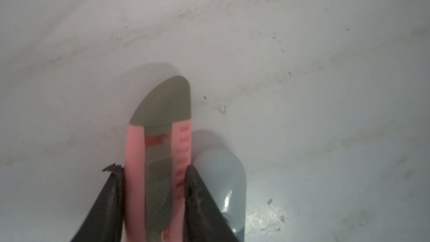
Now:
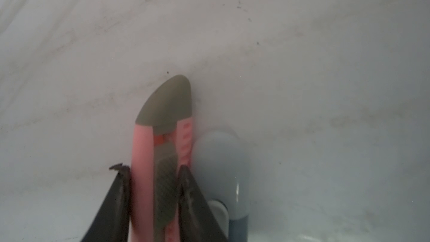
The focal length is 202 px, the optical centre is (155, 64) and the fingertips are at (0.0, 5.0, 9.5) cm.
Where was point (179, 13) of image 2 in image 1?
[217, 35]
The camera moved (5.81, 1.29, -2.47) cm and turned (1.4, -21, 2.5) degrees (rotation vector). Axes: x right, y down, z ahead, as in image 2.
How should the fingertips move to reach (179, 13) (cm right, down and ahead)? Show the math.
Match in image 1: (217, 35)
Lens distortion: small
Without the rotation = (217, 35) rotated by (-1.4, 21, -2.5) degrees = (311, 29)
Parallax in x = 311 - 179 = 132 px
Pixels from centre = 311 - 155 = 156 px
Depth = (focal length * move right - pixels from centre * move ahead) / parallax = (202 * 5.81 - 156 * (-2.47)) / 132 = (1173.62 - (-385.32)) / 132 = 1558.94 / 132 = 11.8 cm
Right of the camera ~ 1.4 cm
Down from the camera ~ -2.8 cm
From the fingertips = (right, down, depth) - fingertips = (1.4, -2.8, 11.8) - (0.0, 5.0, 9.5) = (1.4, -7.8, 2.3) cm
Between the fingers? no
